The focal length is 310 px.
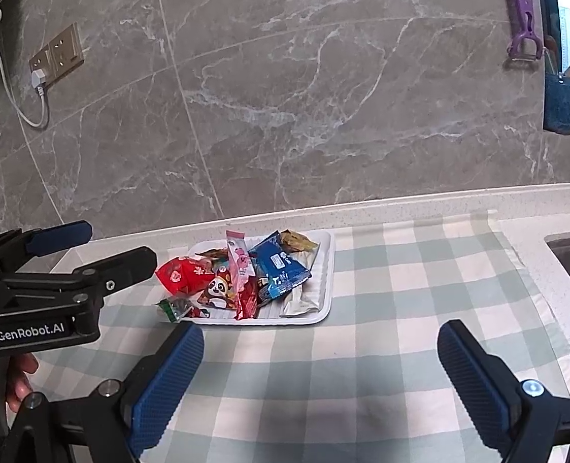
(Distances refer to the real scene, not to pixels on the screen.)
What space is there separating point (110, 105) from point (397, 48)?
0.47 meters

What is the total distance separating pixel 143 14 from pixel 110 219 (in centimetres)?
41.0

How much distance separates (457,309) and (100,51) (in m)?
0.66

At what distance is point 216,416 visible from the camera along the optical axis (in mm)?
290

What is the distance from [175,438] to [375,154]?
0.46m

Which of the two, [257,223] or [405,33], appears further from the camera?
[257,223]

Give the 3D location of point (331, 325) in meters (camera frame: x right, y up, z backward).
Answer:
(0.055, -0.115, -0.366)

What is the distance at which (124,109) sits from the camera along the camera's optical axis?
45.4 cm

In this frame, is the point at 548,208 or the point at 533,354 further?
the point at 548,208

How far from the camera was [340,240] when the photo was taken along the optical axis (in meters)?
0.50

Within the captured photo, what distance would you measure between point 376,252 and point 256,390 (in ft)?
0.88

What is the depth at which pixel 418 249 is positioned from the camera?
1.450ft

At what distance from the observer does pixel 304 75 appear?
400 millimetres

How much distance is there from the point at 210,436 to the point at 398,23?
550 millimetres

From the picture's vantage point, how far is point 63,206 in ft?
1.95

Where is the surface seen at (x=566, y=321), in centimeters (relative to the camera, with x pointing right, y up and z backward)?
(34.3, -11.3, -25.5)

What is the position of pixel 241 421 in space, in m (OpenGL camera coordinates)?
(-0.050, -0.196, -0.280)

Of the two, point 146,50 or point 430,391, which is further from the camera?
point 146,50

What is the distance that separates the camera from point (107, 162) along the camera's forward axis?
517mm

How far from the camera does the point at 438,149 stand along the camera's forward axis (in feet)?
1.39

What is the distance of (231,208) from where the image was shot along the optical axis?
1.764 ft

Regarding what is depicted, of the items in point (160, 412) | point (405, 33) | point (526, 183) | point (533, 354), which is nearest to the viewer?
point (160, 412)

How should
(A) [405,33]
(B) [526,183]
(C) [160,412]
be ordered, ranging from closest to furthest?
(C) [160,412] < (A) [405,33] < (B) [526,183]
